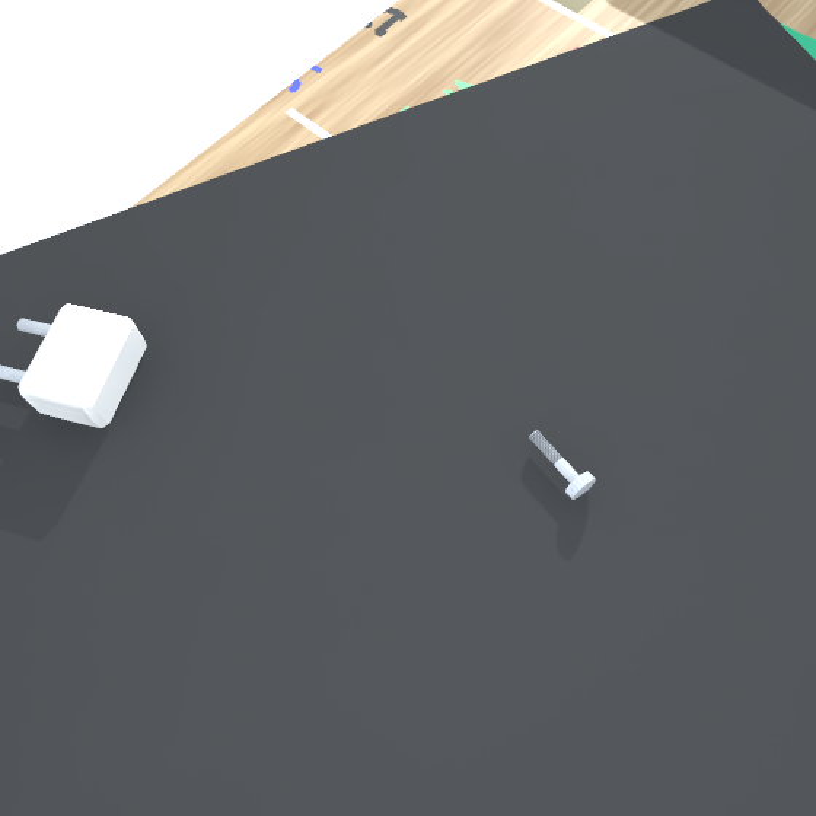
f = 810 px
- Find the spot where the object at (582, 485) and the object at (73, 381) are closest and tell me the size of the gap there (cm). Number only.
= 13.7
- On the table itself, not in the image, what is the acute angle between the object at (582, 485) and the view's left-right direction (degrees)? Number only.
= 53
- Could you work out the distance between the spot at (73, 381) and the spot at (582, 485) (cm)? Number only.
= 16.5
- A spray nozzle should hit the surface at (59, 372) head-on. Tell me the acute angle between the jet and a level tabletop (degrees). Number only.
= 90
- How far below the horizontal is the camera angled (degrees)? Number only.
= 64
